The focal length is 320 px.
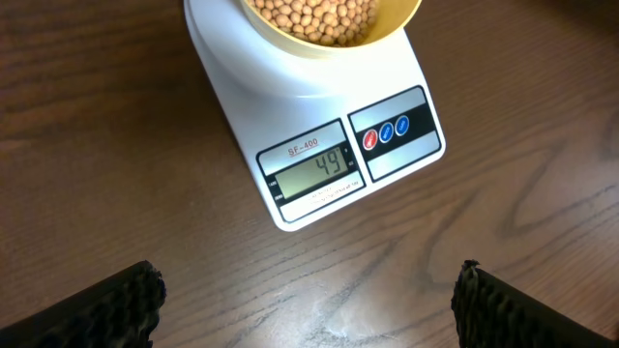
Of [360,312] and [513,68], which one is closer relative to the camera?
[360,312]

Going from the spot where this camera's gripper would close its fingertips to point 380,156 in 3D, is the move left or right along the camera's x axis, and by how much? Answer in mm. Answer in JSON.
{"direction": "right", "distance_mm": 53}

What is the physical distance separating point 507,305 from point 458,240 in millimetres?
211

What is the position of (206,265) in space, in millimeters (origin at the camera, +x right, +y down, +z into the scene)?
(-76, 65, 225)

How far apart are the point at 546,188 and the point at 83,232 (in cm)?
38.5

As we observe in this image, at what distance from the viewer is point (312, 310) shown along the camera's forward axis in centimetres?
24.0

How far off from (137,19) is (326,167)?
0.565 ft

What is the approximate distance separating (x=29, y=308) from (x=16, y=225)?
0.178 feet

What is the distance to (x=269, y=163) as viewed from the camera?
218 mm

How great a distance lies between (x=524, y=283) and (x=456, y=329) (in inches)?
3.14

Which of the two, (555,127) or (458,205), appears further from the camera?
(555,127)

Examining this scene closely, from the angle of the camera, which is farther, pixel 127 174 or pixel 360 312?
pixel 360 312

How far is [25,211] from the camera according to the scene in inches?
7.97

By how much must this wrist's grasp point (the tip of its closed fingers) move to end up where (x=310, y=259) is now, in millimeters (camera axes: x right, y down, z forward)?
(0, 32, 147)

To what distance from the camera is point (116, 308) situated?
0.254 feet

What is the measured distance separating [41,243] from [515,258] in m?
0.371

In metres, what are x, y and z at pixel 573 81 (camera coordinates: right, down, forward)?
(0.257, -0.092, 0.306)

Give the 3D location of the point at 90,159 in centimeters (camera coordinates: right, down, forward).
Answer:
(-15.2, -1.1, 21.2)

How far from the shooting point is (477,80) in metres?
0.282

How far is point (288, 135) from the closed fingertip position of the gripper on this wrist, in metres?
0.139

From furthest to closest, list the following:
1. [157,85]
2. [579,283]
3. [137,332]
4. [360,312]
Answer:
[579,283]
[360,312]
[157,85]
[137,332]

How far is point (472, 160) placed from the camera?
0.909 ft

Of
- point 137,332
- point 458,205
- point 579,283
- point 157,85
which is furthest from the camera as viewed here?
point 579,283

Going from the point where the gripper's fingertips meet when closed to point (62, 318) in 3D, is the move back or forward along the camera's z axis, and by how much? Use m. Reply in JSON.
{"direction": "back", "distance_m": 0.034}

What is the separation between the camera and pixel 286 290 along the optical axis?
0.776ft

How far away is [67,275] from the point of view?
0.206 meters

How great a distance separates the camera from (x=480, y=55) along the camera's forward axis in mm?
284
